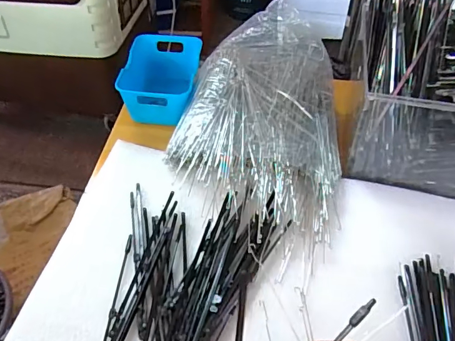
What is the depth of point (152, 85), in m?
0.59
